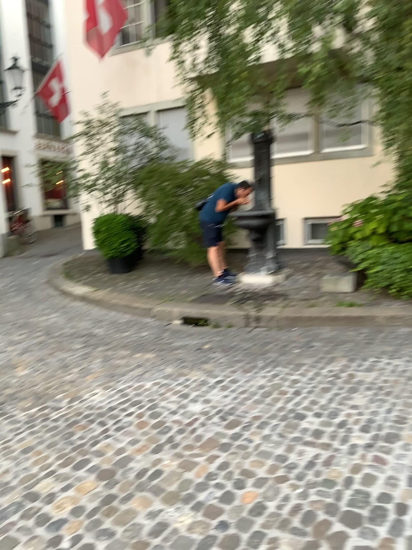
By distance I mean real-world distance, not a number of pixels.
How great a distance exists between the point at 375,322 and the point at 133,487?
3354 millimetres

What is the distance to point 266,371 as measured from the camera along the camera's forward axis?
3736 millimetres

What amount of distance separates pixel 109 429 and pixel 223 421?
733 mm

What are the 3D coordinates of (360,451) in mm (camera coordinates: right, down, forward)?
(845, 977, 2518)

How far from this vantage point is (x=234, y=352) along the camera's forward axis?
4285mm

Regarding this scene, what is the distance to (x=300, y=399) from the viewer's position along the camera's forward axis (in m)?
3.19

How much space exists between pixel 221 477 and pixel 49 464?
3.27 feet

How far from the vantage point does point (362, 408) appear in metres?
3.00

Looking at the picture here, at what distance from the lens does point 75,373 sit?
12.8ft

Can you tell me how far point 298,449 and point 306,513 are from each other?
1.70 ft

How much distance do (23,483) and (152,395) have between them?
1136 mm

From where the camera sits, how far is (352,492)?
86.5 inches

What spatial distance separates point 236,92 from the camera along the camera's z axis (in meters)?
4.83

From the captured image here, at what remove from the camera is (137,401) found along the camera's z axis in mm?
3314

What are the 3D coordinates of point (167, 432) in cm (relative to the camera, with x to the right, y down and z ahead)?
(-25, 99, 288)

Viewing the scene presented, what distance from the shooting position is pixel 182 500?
2229 mm

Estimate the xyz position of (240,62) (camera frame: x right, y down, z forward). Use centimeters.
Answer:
(32, -201, 437)
